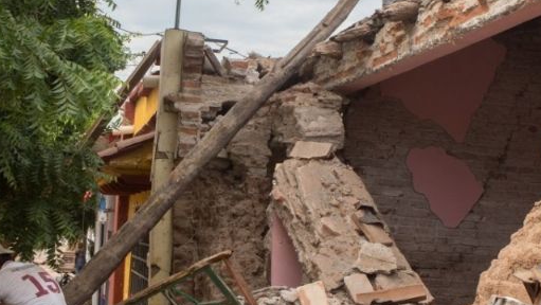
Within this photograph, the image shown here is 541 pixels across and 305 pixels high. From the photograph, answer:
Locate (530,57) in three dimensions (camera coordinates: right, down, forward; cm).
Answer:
(237, -87, 938)

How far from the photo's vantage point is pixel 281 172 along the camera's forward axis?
335 inches

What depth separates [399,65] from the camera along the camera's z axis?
26.4 feet

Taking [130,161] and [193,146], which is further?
[130,161]

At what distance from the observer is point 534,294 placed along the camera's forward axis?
3357mm

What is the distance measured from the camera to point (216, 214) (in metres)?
9.64

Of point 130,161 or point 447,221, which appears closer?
point 447,221

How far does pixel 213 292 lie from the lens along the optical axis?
9.43 m

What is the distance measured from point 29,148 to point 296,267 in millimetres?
2551

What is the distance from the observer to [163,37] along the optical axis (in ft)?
33.0

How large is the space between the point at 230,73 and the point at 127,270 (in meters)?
6.00

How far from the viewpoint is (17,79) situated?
233 inches

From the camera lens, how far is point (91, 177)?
8.28m

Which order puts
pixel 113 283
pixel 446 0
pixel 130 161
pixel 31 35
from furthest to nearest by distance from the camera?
pixel 113 283 > pixel 130 161 > pixel 446 0 > pixel 31 35

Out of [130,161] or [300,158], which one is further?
[130,161]

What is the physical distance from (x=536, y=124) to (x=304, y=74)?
2.15 m

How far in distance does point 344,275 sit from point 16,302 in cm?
238

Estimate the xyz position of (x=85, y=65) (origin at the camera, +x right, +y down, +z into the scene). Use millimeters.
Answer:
(-1203, -568, 6455)

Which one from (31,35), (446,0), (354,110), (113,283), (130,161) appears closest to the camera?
(31,35)

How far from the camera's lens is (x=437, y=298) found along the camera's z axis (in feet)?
30.3

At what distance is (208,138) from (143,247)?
5.49 metres

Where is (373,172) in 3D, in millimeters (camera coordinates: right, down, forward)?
(912, 174, 9060)

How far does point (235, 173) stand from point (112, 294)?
7.82 meters
